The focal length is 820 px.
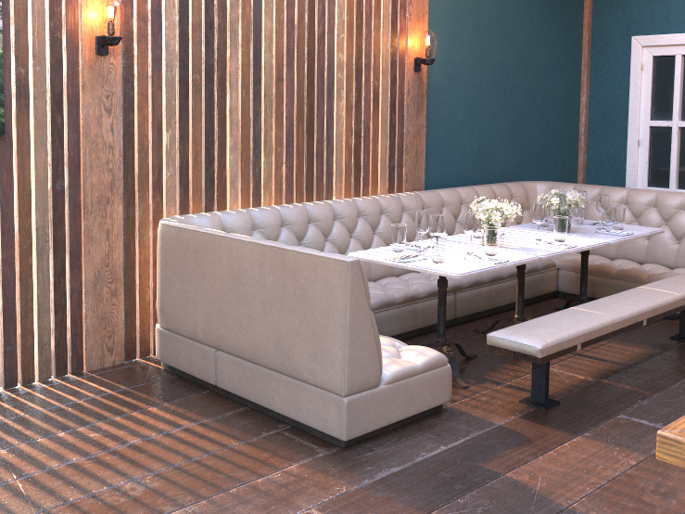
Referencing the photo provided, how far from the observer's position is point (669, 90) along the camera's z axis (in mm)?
7788

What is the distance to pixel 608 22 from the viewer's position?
804cm

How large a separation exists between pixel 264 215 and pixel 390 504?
2.38 metres

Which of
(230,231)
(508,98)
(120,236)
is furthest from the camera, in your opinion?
(508,98)

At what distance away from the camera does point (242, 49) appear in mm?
5145

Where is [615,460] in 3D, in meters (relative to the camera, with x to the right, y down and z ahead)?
(1.18, 0.87, 3.73)

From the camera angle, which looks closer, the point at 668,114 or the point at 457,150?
the point at 457,150

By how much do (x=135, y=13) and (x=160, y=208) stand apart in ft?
3.80

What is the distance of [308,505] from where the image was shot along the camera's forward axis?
325 cm

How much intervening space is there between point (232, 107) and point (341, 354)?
7.05 feet

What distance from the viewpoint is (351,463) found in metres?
3.62

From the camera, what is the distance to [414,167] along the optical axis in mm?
6510

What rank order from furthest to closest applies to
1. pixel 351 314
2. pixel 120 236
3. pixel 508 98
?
pixel 508 98, pixel 120 236, pixel 351 314

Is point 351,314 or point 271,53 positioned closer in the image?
point 351,314

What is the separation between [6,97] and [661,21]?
20.0 feet

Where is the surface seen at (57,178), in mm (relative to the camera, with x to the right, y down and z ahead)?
(-1558, -424, 4384)

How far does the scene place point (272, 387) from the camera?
4.02m

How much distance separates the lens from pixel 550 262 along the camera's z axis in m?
6.65

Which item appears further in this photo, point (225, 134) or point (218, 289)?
point (225, 134)

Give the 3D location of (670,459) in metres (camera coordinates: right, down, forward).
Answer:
(0.53, 0.32, 1.40)

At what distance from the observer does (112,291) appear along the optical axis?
4734 mm

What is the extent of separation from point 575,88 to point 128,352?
5.37m

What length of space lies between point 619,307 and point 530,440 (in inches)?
49.1
